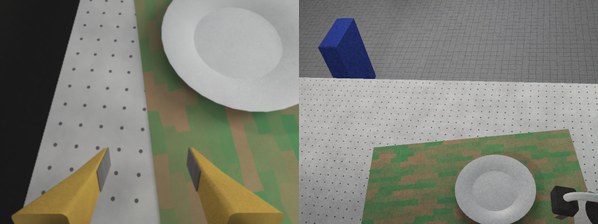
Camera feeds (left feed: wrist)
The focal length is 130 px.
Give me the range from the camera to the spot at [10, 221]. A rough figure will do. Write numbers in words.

forty-one centimetres

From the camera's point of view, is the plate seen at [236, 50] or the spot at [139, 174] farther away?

the plate seen at [236, 50]

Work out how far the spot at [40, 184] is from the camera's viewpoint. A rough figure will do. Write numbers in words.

thirteen centimetres

